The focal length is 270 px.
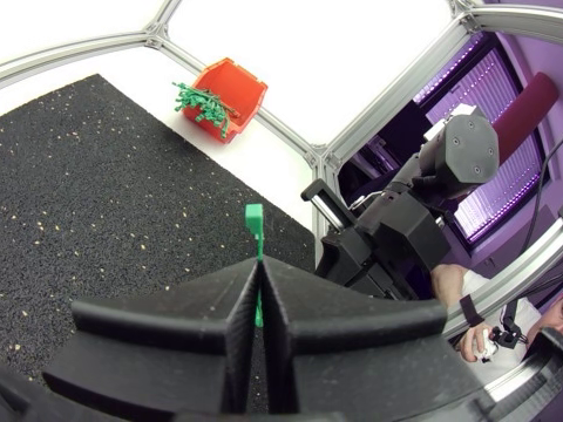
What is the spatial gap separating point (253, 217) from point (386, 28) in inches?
32.47

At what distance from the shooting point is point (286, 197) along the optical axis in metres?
0.622

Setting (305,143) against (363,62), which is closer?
(363,62)

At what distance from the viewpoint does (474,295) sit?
238 millimetres

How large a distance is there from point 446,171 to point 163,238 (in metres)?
0.323

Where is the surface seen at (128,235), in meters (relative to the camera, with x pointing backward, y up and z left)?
(-0.285, -0.032, 0.185)

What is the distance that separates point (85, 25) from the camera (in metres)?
0.362

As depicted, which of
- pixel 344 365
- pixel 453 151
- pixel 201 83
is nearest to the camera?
pixel 344 365

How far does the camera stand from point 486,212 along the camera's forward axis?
2.983 metres

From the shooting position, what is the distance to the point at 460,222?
3.124m

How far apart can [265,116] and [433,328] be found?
828 millimetres

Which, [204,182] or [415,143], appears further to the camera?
[415,143]

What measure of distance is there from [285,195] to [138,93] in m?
0.411

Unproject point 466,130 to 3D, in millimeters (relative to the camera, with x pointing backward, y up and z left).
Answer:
(-176, 63, -156)

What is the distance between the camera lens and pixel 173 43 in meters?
0.671

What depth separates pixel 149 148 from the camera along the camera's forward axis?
392 millimetres

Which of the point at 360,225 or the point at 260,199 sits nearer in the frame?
the point at 360,225

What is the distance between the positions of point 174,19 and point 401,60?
0.736 metres

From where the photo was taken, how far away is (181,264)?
12.45 inches

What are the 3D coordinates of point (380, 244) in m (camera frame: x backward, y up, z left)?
(-0.212, -0.029, -0.083)

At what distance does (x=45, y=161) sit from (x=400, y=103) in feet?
2.883

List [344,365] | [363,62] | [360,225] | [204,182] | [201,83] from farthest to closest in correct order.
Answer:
[363,62]
[201,83]
[204,182]
[360,225]
[344,365]

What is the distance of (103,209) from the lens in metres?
0.277
